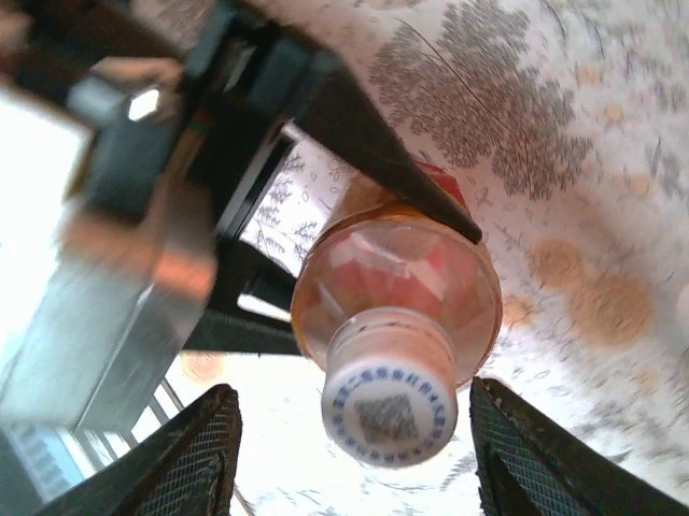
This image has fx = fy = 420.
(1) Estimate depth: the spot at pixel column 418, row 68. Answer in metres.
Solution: The range from the camera to the spot at pixel column 418, row 68 is 0.279m.
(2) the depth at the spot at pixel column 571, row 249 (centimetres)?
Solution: In camera coordinates, the spot at pixel column 571, row 249 has a depth of 25.5cm.
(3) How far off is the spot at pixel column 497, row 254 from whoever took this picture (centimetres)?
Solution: Measured from the camera, the spot at pixel column 497, row 254 is 26.3cm away.
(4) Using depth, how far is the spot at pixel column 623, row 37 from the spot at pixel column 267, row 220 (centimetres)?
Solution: The real-world distance between the spot at pixel column 623, row 37 and the spot at pixel column 267, row 220 is approximately 25.4cm.
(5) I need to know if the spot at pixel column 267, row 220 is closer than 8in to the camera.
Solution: no
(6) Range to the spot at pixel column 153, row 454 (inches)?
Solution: Seen from the camera, the spot at pixel column 153, row 454 lies at a depth of 2.4in.
